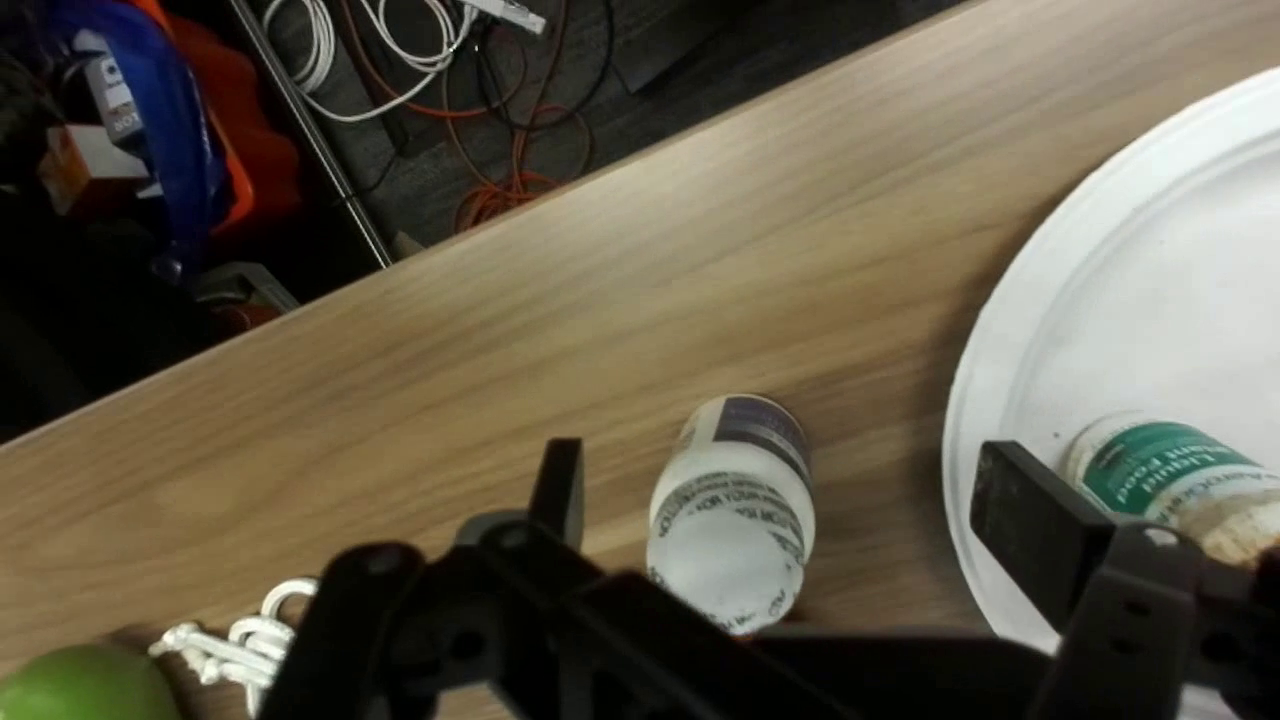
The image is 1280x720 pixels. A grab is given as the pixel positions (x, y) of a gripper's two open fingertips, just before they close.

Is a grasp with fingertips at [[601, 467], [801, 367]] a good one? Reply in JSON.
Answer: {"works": false, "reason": "slips"}

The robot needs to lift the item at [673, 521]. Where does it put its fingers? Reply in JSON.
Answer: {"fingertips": [[602, 430], [876, 574]]}

